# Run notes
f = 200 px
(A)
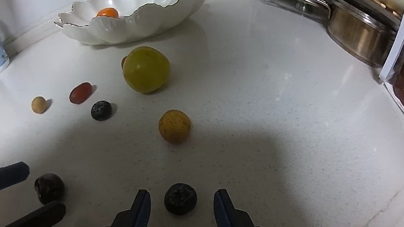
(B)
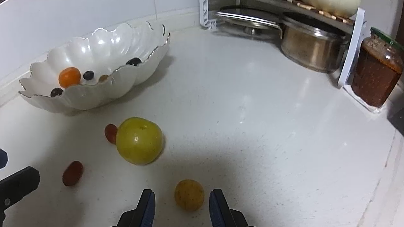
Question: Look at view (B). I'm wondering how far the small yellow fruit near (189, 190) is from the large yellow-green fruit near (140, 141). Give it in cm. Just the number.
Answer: 6.4

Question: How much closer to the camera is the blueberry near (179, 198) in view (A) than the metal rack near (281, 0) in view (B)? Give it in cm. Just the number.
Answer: 16.1

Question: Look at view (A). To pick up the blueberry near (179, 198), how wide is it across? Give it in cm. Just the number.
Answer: 2.3

